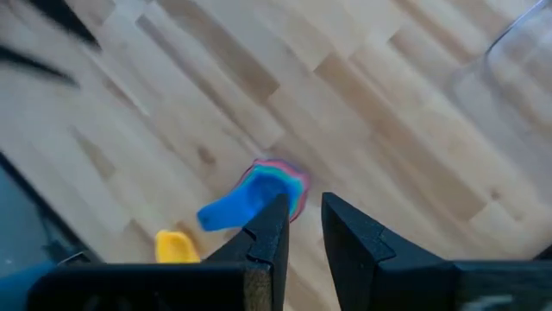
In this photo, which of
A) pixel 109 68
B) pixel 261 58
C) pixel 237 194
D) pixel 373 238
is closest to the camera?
pixel 373 238

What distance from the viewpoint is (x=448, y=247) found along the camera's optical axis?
0.374 meters

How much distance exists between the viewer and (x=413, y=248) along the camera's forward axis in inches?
2.51

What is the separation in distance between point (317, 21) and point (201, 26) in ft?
0.556

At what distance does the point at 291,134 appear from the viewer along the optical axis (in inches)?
15.61

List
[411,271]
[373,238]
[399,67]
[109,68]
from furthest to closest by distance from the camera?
[109,68]
[399,67]
[373,238]
[411,271]

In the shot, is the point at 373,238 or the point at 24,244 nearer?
the point at 373,238

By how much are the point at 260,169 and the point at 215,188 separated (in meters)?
0.115

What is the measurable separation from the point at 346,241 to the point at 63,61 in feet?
1.803

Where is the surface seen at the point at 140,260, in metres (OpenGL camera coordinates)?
(-0.226, -0.167, -0.445)

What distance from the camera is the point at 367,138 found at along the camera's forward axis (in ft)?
1.252

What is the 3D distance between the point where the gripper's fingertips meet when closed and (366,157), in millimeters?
295

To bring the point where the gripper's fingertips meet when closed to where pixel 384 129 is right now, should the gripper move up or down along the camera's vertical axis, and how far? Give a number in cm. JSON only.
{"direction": "up", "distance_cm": 5.5}

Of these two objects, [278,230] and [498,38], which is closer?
[278,230]

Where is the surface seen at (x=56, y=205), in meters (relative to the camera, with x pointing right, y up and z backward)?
(-0.376, -0.082, -0.461)

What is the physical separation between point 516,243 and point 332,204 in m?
0.408

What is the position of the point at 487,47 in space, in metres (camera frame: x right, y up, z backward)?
(0.264, 0.139, -0.352)

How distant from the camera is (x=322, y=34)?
0.382 meters

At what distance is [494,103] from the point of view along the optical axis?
1.163ft

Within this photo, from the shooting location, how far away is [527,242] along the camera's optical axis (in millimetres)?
359

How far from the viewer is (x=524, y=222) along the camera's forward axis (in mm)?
358

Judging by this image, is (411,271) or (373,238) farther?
(373,238)

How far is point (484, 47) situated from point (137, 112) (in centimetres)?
49.4

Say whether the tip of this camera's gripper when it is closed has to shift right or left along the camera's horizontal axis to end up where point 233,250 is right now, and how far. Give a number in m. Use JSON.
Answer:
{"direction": "left", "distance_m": 0.021}

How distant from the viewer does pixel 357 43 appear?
14.81 inches

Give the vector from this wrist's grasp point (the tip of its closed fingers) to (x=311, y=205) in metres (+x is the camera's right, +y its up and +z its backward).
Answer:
(0.034, -0.051, -0.289)

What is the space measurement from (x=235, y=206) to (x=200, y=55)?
0.229 metres
